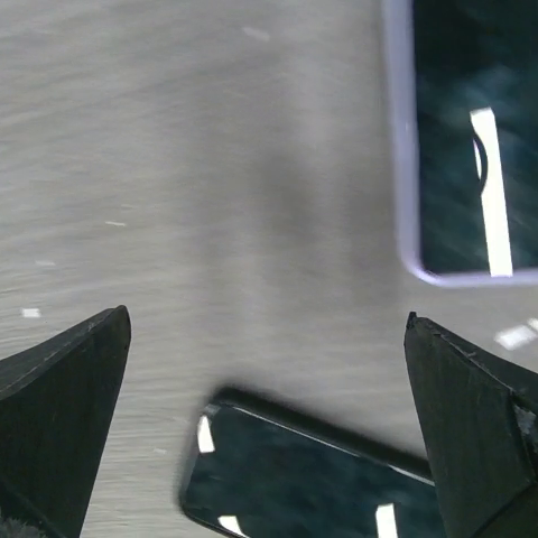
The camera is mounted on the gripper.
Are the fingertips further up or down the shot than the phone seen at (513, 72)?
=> Down.
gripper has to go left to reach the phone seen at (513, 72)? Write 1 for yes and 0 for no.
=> 0
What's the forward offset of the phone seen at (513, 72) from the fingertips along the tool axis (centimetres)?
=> Approx. 7.9 cm.
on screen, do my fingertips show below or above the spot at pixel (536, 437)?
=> Above.
